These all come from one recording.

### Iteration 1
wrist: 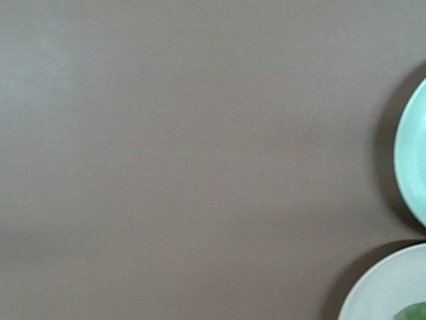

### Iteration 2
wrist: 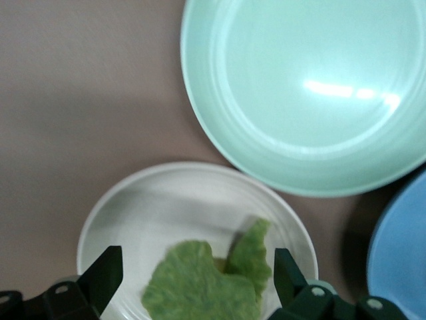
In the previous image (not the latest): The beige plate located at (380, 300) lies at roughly 48 cm from the camera.
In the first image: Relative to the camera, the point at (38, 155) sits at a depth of 46 cm.
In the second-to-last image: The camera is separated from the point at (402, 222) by 48 cm.
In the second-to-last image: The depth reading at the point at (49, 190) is 47 cm.
